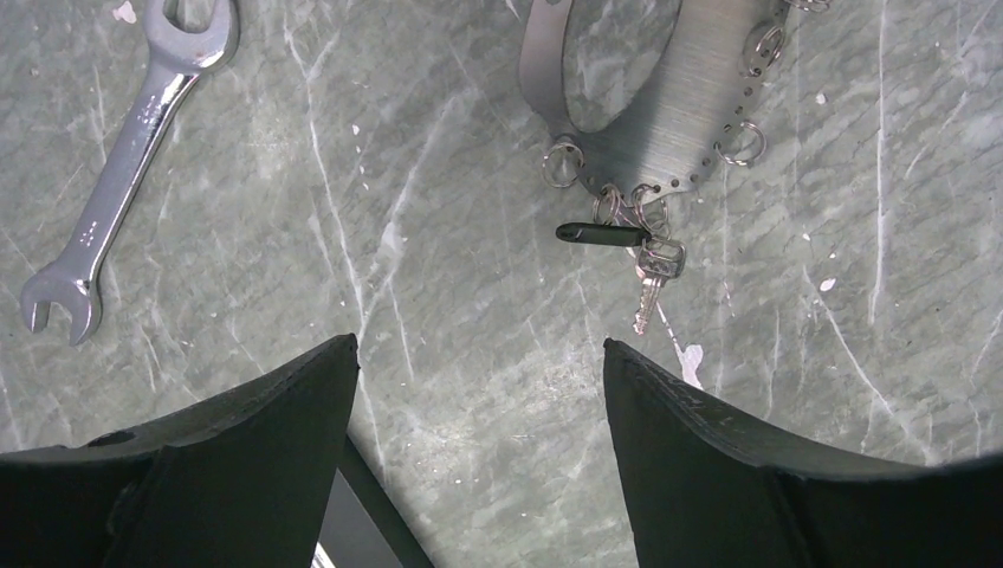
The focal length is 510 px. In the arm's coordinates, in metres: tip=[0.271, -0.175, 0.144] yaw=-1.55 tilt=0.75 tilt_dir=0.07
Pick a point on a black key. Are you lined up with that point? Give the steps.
Black key: at (587, 233)
Where the gripper would land, going straight down: (502, 284)
Error right in the picture ≈ 0.045 m
Error up in the picture ≈ 0.029 m
Picture right, in the arm's axes = (cos(yaw), sin(yaw)) = (cos(-1.55), sin(-1.55)) = (0.021, -1.000)
Picture up, in the arm's axes = (-sin(yaw), cos(yaw)) = (1.000, 0.021)
Move = error right × picture right + error up × picture up = 0.045 × (0.021, -1.000) + 0.029 × (1.000, 0.021) = (0.030, -0.044) m
Goal = tip + move = (0.271, -0.175) + (0.030, -0.044) = (0.301, -0.219) m
Length of the move = √(0.030² + (-0.044)²) = 0.053 m
Lined up (within 0.02 m)? 0.053 ≥ 0.02, so no
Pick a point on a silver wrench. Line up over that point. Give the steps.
Silver wrench: at (189, 56)
Where the gripper would land, going straight down: (502, 284)
Error right in the picture ≈ -0.163 m
Error up in the picture ≈ 0.119 m
Picture right, in the arm's axes = (cos(yaw), sin(yaw)) = (cos(-1.55), sin(-1.55)) = (0.021, -1.000)
Picture up, in the arm's axes = (-sin(yaw), cos(yaw)) = (1.000, 0.021)
Move = error right × picture right + error up × picture up = -0.163 × (0.021, -1.000) + 0.119 × (1.000, 0.021) = (0.116, 0.165) m
Goal = tip + move = (0.271, -0.175) + (0.116, 0.165) = (0.387, -0.010) m
Length of the move = √(0.116² + 0.165²) = 0.202 m
Already lined up (within 0.02 m)? 0.202 ≥ 0.02, so no
